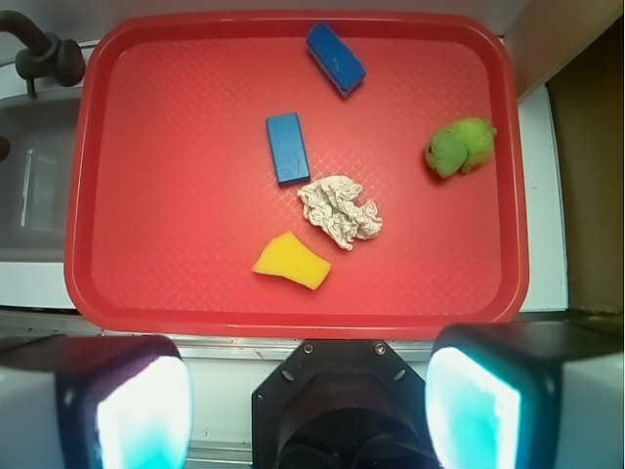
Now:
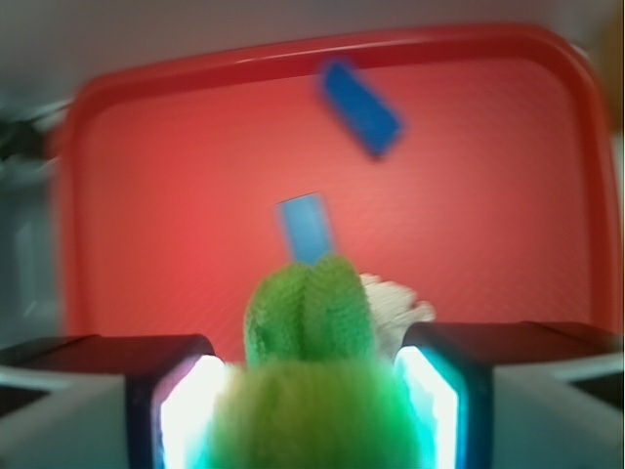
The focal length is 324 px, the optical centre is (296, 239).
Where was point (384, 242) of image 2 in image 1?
[343, 158]
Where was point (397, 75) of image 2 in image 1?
[365, 44]
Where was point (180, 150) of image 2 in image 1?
[196, 76]
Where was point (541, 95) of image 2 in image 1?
[467, 69]
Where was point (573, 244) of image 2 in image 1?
[485, 175]
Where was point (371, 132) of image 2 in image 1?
[342, 78]
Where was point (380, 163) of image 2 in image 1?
[346, 102]
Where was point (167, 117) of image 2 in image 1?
[190, 52]
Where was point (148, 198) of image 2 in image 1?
[165, 108]
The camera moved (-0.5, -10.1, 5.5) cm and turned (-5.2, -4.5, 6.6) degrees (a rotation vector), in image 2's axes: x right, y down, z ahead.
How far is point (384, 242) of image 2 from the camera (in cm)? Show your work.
Same point in image 1: (343, 158)
Lens distortion: small
Without the rotation = (343, 158) rotated by (5.2, 4.5, -6.6) degrees = (359, 118)
Shift in y = 118 - 242 = -124 px
Pixels from centre = 118 - 239 = -121 px
Depth = (focal length × move down - pixels from centre × move ahead) / shift = (324 × (-10.1) - (-121) × 5.5) / (-124) = (-3272.4 - (-665.5)) / (-124) = -2606.9 / (-124) = 21.0 cm
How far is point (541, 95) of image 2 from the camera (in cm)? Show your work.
Same point in image 1: (467, 69)
Lens distortion: too large to triangulate
Estimated depth ≈ 19.5 cm
